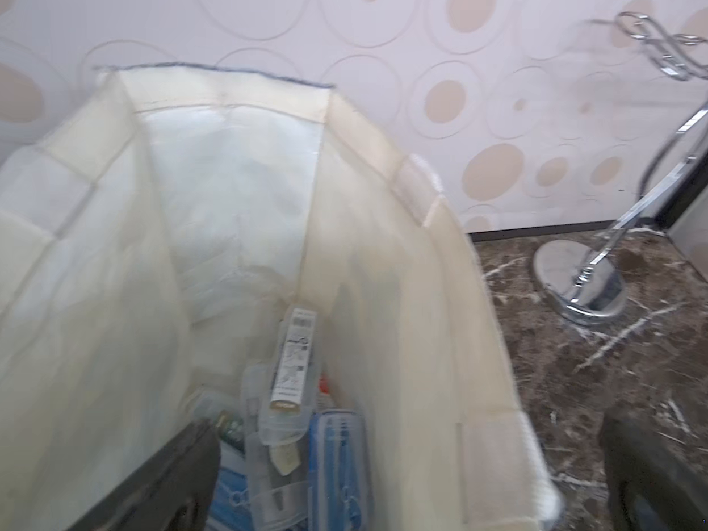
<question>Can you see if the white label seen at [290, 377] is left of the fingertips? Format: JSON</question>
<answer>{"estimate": true}</answer>
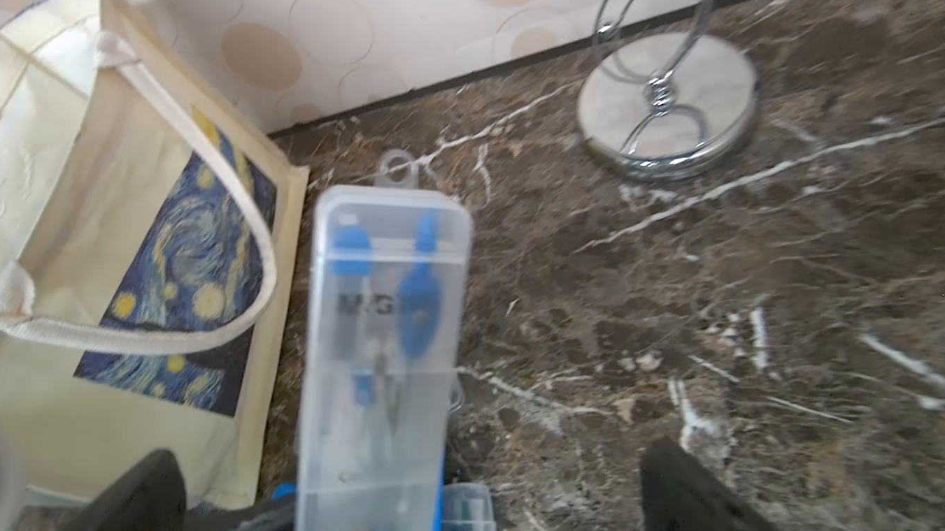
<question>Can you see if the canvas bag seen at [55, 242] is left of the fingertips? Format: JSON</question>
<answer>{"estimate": true}</answer>
